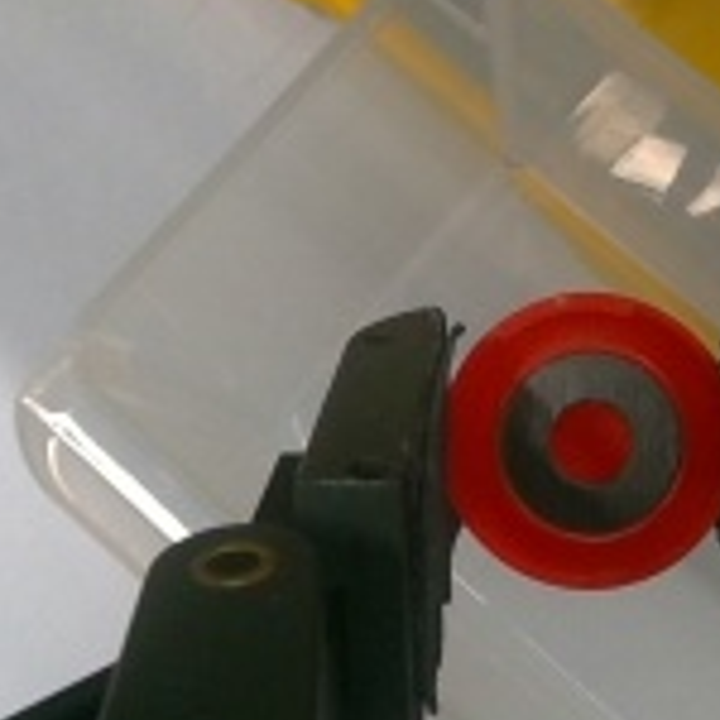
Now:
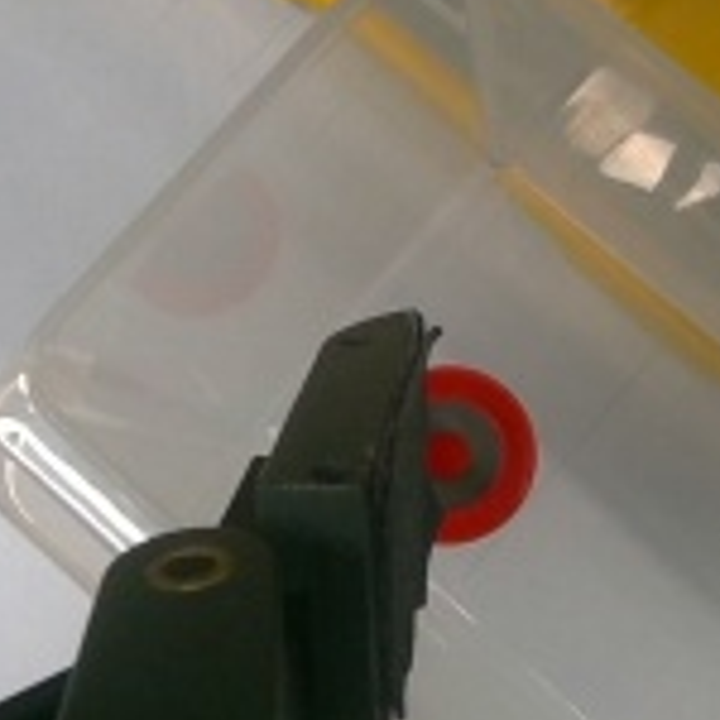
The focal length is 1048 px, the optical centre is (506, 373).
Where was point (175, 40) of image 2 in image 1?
[195, 47]
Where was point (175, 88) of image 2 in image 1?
[195, 94]
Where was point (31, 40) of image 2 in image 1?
[54, 48]
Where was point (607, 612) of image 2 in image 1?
[620, 606]
